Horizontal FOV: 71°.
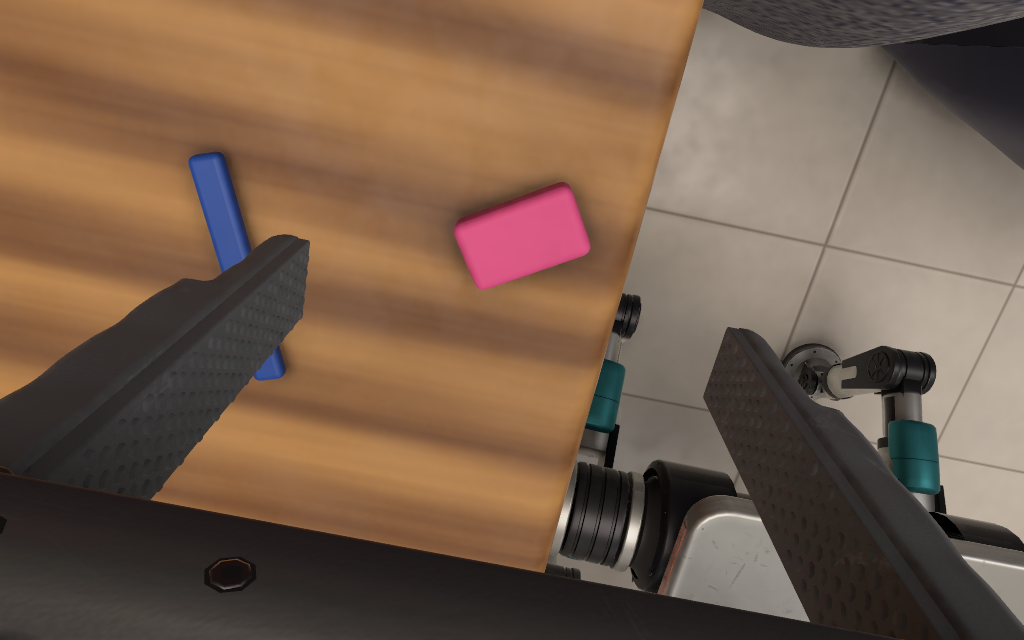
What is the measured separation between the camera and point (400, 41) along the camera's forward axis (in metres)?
0.271

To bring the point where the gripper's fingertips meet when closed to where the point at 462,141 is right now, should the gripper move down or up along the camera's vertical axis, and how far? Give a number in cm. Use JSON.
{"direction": "up", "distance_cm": 7.1}

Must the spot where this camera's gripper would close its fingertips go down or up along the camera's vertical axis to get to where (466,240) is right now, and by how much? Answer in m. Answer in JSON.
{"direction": "up", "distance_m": 0.032}

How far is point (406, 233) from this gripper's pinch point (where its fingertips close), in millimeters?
107

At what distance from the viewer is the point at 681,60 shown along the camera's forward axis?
27.5 cm

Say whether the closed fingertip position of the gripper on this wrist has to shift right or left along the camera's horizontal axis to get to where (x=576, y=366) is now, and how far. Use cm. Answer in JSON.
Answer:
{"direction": "right", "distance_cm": 2.8}

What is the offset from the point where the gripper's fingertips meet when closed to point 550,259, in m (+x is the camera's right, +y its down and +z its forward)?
(0.015, -0.025, 0.077)

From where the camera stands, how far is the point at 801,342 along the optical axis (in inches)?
47.04

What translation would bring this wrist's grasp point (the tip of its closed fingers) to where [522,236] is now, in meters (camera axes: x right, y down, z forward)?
(0.004, -0.033, 0.074)

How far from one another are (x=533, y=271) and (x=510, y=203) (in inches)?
1.13

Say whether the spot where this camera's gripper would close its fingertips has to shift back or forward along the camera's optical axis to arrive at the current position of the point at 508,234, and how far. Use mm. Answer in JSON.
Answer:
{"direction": "forward", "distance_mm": 74}

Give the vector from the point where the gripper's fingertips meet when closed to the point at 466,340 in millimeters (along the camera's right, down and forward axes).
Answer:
(-21, 9, 107)

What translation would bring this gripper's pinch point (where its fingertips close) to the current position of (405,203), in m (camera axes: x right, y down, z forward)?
(-0.044, -0.048, 0.085)

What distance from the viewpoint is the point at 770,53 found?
3.386ft

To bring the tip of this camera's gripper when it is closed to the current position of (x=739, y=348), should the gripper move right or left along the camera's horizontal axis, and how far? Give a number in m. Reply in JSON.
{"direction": "right", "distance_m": 0.061}

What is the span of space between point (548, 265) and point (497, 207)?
31mm

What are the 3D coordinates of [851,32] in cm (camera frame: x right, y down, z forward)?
(20.9, -17.7, 43.9)

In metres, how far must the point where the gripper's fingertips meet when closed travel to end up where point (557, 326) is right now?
0.105

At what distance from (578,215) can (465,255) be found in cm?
4.8

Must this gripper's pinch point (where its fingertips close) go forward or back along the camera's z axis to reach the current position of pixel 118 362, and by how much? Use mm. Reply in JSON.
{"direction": "back", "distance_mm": 90}
